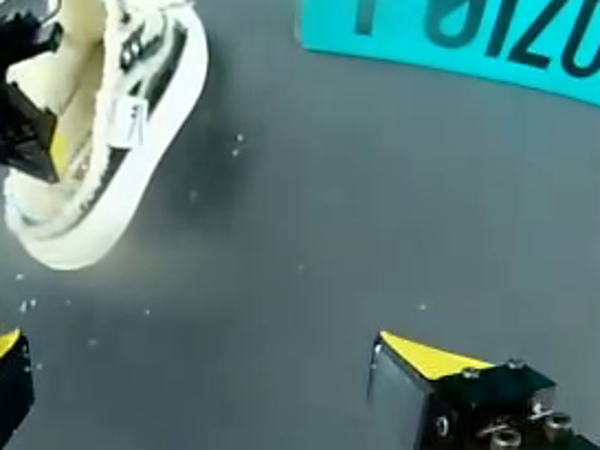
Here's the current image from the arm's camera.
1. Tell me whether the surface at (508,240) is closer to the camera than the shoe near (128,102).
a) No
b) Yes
a
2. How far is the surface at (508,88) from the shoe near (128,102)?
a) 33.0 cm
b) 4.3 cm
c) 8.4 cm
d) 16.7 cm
a
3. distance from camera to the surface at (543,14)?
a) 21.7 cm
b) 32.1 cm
b
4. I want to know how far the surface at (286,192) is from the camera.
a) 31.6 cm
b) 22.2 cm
a
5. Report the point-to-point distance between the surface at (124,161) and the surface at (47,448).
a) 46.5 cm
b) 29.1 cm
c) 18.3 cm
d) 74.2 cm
c
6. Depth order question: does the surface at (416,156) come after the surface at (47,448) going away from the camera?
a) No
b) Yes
b
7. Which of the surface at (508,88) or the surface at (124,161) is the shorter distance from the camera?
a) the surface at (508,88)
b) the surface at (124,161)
b
